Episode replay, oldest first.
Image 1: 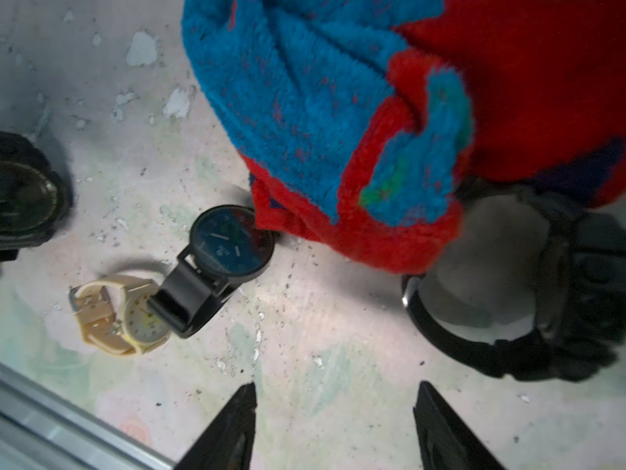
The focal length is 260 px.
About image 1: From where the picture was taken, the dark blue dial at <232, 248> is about 5 in away.
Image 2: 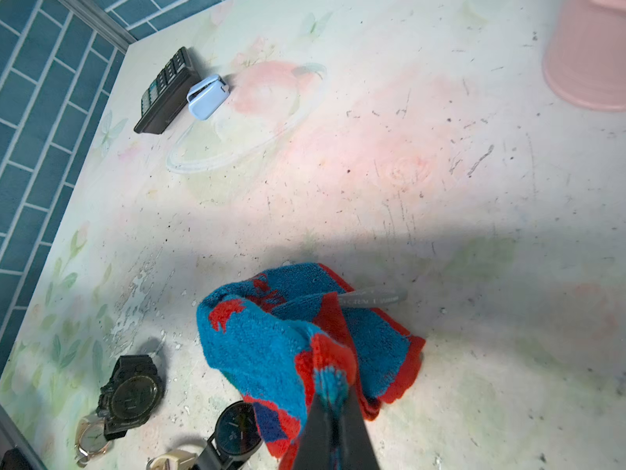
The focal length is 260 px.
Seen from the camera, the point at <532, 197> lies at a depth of 7 in.
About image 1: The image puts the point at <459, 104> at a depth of 3 in.
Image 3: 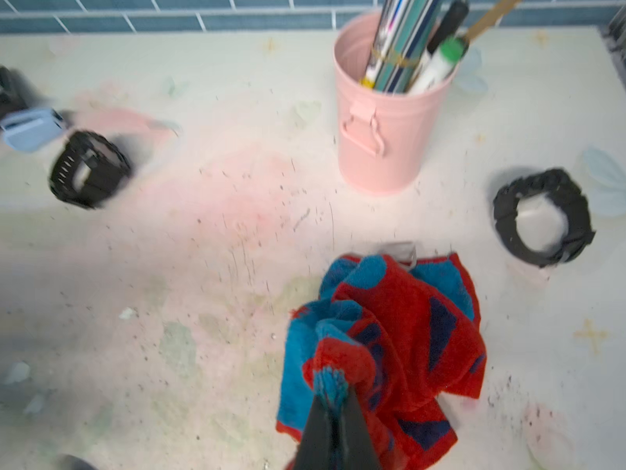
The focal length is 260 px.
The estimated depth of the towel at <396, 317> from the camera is 7 in.
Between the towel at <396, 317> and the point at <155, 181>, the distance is 13 in.
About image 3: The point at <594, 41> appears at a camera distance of 14 in.
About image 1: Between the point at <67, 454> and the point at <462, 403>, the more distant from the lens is the point at <67, 454>.
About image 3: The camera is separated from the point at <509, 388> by 8 in.
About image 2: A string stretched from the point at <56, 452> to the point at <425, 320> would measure 20 in.
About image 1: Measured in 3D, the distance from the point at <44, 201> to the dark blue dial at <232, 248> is 5 in.
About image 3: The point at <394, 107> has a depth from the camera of 8 in.
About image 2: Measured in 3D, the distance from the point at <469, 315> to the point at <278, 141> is 10 in.
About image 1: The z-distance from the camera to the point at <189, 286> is 5 in.
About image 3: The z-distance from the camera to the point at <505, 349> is 9 in.
